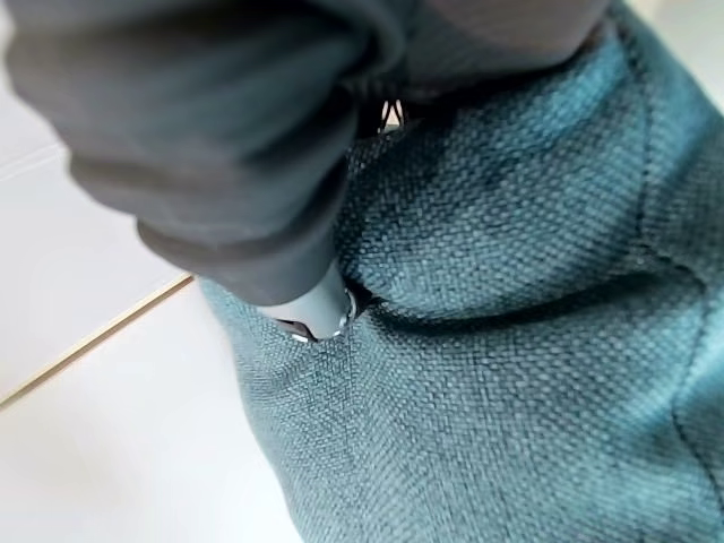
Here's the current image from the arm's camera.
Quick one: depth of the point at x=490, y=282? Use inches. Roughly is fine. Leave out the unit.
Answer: 3
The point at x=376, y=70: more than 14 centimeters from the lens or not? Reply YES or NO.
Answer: NO
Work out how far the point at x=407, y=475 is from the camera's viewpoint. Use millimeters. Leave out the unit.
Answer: 105
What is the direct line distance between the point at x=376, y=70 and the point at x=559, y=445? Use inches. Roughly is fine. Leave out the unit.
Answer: 3
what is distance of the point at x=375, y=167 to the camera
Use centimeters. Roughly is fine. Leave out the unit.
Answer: 8
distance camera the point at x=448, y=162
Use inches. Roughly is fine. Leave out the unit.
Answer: 3
